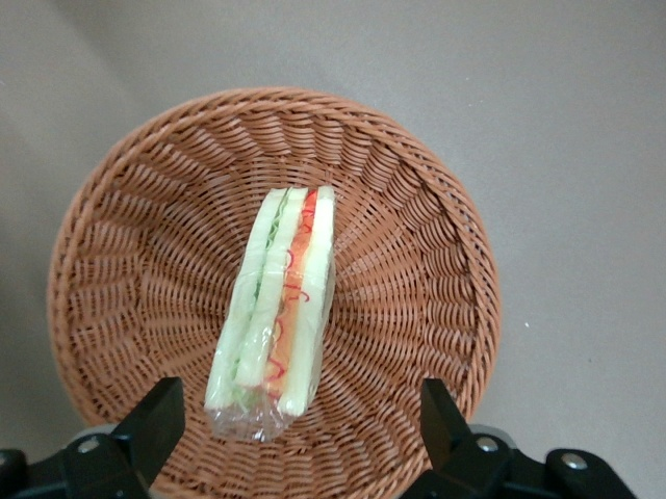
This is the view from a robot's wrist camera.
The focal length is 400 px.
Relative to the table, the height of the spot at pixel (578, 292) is 0.0 inches.
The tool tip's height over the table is 6.0 inches.
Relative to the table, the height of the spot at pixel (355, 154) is 1.3 inches.
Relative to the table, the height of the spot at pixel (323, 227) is 2.3 inches.
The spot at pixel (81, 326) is 1.8 inches above the table.
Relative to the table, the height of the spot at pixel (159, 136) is 2.1 inches.
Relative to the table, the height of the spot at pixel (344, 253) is 0.7 inches.
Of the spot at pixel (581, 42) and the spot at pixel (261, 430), the spot at pixel (261, 430) is higher.
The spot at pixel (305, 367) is 4.6 inches above the table.
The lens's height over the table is 12.1 inches.
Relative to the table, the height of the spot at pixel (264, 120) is 1.7 inches.
